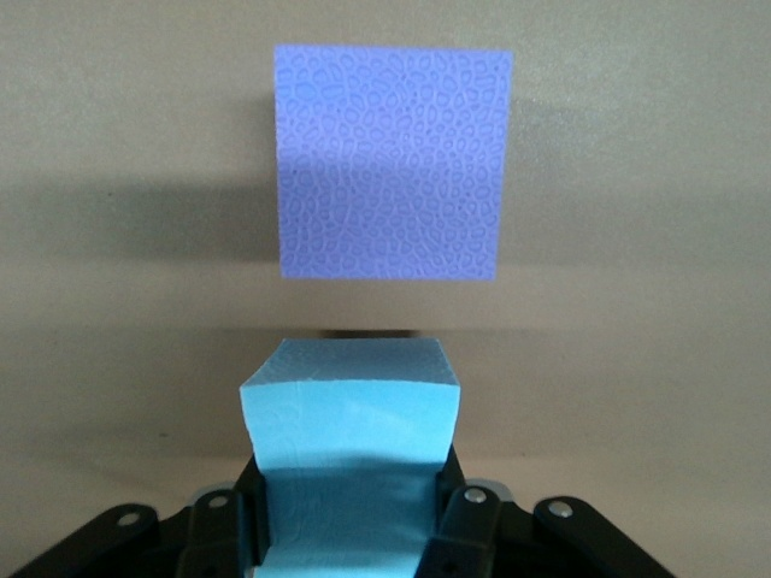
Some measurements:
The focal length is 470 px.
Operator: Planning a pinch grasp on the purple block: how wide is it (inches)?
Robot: 2.2 inches
